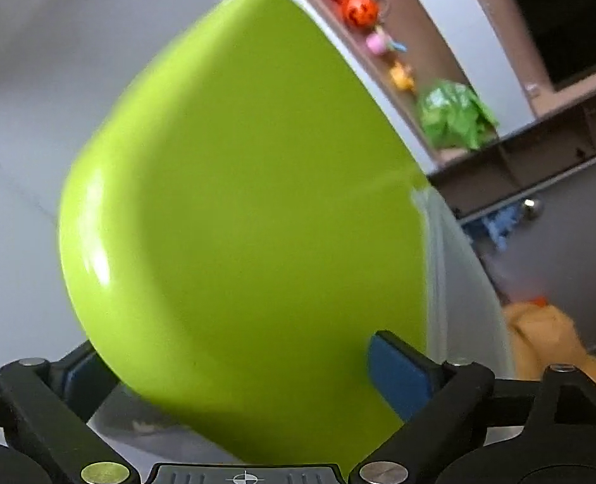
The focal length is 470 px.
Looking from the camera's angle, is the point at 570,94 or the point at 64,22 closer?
the point at 64,22

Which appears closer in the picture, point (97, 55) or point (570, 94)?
point (97, 55)

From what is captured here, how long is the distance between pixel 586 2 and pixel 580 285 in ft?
7.49

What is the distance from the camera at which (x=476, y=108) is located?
1.95 meters

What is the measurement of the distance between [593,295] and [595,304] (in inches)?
6.83

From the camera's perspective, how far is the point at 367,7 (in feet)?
5.54

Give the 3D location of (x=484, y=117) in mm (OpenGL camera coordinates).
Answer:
(851, 550, -1970)

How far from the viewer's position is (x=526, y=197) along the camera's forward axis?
236.3 cm

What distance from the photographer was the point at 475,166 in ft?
8.13

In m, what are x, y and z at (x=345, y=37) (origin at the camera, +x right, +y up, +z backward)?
(0.195, 0.777, -1.684)

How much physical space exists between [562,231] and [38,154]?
310.1 cm

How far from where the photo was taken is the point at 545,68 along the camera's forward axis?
6.096 feet

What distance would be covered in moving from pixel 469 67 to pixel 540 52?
0.38 meters

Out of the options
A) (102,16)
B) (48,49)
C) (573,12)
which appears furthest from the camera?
(573,12)

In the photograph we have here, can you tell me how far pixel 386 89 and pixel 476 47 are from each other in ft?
1.40

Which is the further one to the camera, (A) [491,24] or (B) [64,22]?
(A) [491,24]

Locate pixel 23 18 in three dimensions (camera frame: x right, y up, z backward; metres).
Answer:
(-0.195, 0.162, -0.271)

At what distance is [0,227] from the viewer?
0.722ft

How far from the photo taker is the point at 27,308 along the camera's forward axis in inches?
8.69

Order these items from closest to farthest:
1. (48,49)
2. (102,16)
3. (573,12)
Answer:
(48,49), (102,16), (573,12)

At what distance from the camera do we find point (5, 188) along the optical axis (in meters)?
0.23

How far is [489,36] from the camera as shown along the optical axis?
5.487ft

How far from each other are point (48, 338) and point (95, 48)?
0.23 m
